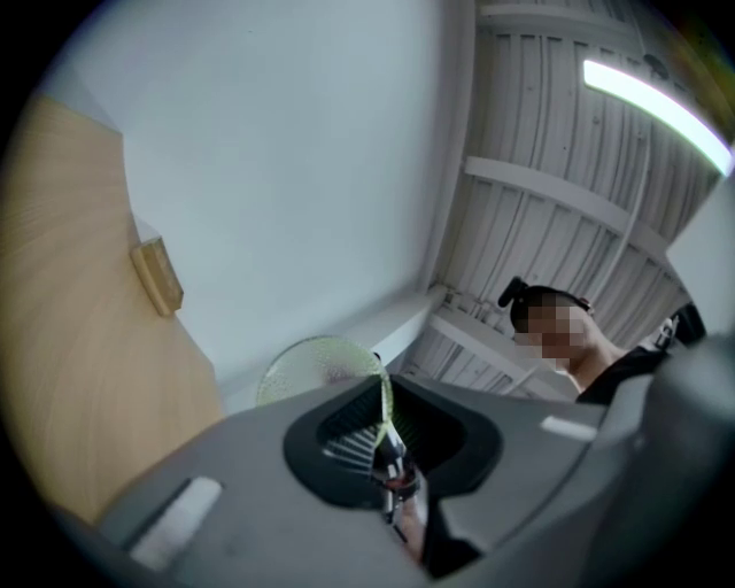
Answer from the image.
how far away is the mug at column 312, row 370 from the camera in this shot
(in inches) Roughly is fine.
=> 5 inches
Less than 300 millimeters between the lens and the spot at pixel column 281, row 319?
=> no
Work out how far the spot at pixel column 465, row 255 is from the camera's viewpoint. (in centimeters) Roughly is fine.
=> 167 centimeters
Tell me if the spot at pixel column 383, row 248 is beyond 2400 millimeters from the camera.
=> no
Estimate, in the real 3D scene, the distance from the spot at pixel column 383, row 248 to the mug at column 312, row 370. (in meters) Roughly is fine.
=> 1.09 meters
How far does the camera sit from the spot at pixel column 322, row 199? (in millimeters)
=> 694 millimeters
